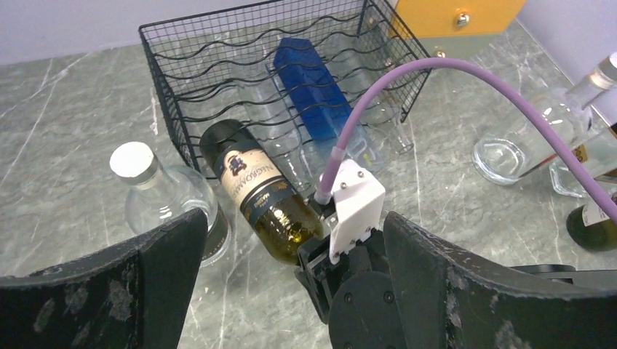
Input: Is the ribbed blue bottle at column 313, row 80 currently left of the gripper?
Output: No.
Input: If the robot picked up the wine bottle at column 255, row 189, which way would it have to carry it in the image to reach the ribbed blue bottle at column 313, row 80, down or up?
Output: Up.
Input: From the camera's view, is the wine bottle at column 255, row 189 to the left of my hand?
Output: Yes.
Input: i'm wondering: would 20 cm forward leave the fingertips short of the ribbed blue bottle at column 313, row 80?
Output: Yes.
